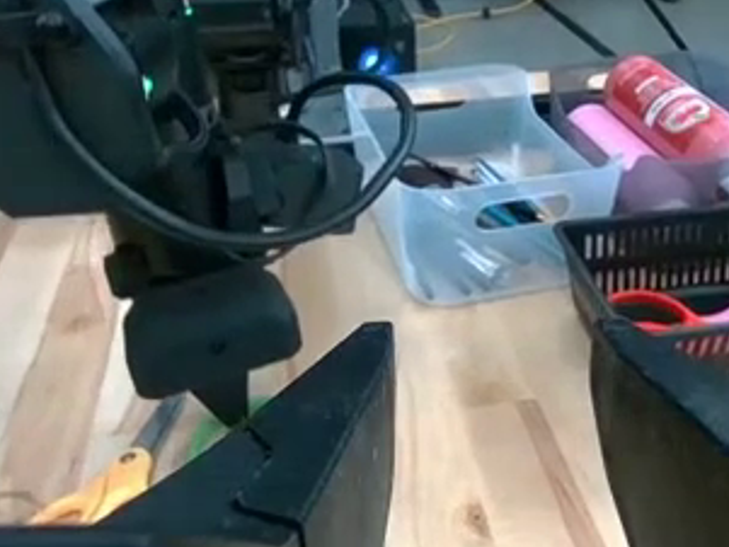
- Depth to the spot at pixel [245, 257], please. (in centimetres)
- 32.3 centimetres.
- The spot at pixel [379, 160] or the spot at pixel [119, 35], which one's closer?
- The spot at pixel [119, 35].
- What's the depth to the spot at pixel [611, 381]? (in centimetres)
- 10.5 centimetres.
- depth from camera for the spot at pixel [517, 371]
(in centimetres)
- 42.3 centimetres.
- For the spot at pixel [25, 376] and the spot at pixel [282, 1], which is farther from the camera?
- The spot at pixel [282, 1].
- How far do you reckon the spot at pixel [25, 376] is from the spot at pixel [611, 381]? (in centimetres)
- 40.7 centimetres.
